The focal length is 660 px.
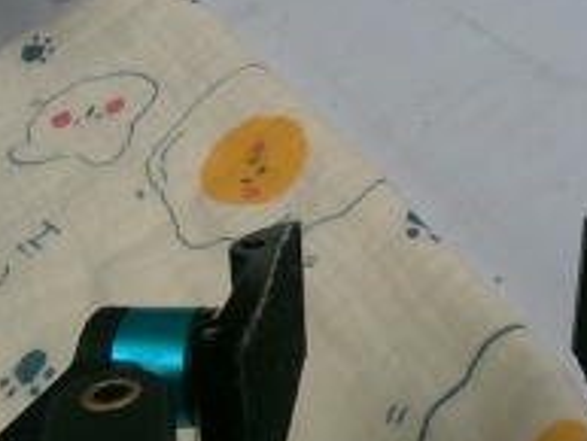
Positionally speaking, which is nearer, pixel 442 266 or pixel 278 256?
pixel 278 256

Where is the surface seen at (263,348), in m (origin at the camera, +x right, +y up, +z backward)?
(-0.003, -0.015, -0.079)

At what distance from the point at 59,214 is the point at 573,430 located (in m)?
0.181

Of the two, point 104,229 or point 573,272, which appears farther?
point 104,229

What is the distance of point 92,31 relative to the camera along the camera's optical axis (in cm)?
30.8

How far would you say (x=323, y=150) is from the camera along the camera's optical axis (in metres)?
0.211

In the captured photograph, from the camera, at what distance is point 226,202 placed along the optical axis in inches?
8.35

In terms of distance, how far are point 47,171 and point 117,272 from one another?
6.6 centimetres

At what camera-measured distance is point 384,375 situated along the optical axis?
0.158m

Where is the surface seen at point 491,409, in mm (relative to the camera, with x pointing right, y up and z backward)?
(43, -41, -138)

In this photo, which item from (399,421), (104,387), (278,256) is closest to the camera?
(104,387)

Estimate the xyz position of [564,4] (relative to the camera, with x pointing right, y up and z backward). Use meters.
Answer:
(0.095, 0.076, -0.225)

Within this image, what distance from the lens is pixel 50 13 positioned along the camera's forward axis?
33.4cm

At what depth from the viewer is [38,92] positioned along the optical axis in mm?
289

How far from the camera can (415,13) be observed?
24.7cm

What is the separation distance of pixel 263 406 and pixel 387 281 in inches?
3.96

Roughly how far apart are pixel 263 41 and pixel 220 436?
214mm

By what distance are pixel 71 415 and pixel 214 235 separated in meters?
0.141

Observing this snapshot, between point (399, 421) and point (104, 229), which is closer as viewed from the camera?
point (399, 421)

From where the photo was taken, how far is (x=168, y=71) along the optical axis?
10.58 inches

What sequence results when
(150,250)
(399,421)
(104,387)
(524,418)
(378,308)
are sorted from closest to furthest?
(104,387)
(524,418)
(399,421)
(378,308)
(150,250)

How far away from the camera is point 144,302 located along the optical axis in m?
0.197

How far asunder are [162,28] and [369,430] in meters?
0.203
